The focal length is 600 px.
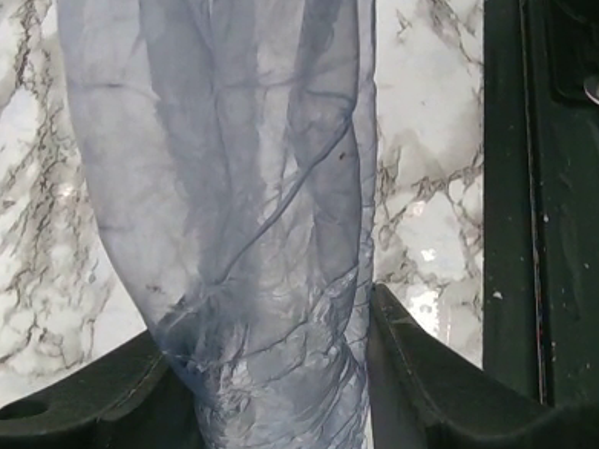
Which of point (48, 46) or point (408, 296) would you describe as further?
point (48, 46)

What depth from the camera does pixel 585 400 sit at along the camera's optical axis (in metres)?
0.312

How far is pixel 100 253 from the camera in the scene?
0.335 meters

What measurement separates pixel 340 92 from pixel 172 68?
24 mm

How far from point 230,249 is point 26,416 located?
0.035 m

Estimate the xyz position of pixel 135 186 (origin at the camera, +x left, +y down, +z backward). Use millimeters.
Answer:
(23, -5, -86)

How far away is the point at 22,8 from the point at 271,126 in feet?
1.347

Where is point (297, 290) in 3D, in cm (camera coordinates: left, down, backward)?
(0.0, 1.1, -9.8)

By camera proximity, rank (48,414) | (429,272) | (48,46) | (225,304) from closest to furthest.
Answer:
(48,414), (225,304), (429,272), (48,46)

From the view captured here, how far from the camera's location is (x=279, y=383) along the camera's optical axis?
106mm

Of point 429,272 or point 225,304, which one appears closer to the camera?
point 225,304

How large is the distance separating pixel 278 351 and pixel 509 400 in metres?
0.040

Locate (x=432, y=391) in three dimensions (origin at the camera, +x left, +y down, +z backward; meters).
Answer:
(-0.018, 0.023, -0.081)

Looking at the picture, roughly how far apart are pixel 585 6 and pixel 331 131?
1.400 ft

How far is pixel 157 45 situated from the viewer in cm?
7.6

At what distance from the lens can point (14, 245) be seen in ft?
1.092

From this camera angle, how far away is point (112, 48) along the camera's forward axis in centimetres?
7.8

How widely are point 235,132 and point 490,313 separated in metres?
0.286

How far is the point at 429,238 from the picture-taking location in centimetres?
35.2

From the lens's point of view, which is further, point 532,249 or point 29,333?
point 532,249

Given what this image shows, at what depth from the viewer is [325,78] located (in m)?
0.084

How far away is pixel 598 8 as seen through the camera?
1.402 feet

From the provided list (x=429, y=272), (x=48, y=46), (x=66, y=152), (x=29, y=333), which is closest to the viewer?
(x=29, y=333)
